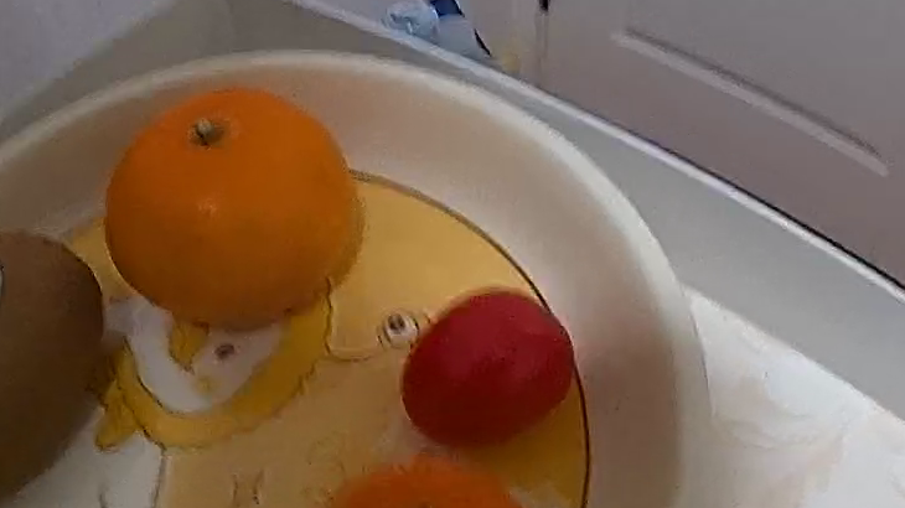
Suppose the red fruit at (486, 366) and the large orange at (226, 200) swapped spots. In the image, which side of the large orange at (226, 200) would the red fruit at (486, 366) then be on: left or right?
left
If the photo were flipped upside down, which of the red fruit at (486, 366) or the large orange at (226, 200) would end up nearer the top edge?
the red fruit
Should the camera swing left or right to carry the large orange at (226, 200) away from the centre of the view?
right
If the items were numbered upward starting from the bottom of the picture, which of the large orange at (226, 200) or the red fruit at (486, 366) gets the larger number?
the large orange
